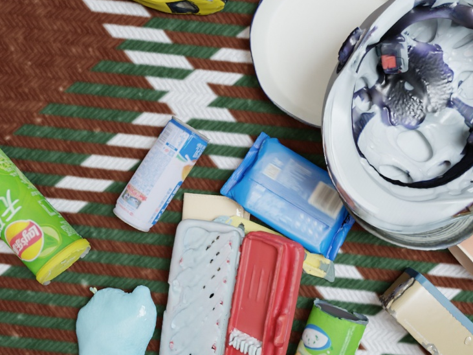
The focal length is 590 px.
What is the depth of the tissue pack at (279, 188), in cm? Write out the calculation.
Opposite edges: (240, 163), (347, 233)
Physical size: about 15.2 cm
Apparent size = sqrt((347 - 240)^2 + (233 - 163)^2) = 128 px
Depth = focal length * physical size / apparent size = 590 * 15.2 / 128 = 70.1 cm
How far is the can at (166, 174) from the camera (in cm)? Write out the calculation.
Opposite edges: (191, 127), (127, 224)
Physical size: about 13.9 cm
Apparent size = sqrt((191 - 127)^2 + (224 - 127)^2) = 116 px
Depth = focal length * physical size / apparent size = 590 * 13.9 / 116 = 70.7 cm
